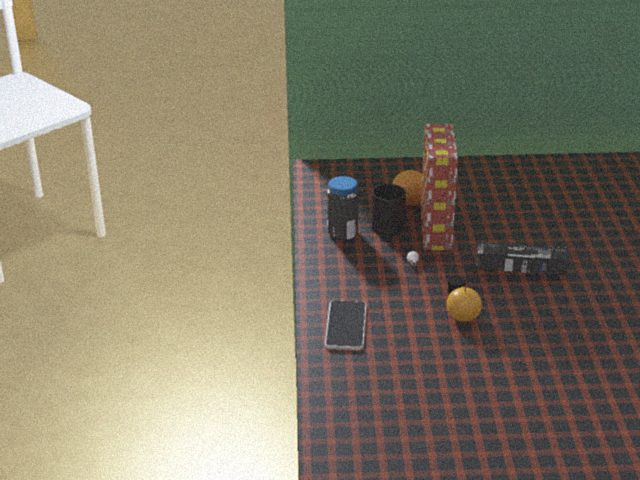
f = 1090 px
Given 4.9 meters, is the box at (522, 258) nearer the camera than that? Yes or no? yes
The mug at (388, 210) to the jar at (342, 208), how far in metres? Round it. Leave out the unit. 0.1
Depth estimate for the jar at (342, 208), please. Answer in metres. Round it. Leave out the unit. 2.3
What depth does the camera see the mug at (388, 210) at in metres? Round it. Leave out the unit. 2.3
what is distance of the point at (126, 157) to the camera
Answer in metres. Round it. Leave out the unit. 4.1
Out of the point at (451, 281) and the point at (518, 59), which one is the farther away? point at (518, 59)
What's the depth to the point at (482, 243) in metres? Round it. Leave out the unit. 2.2
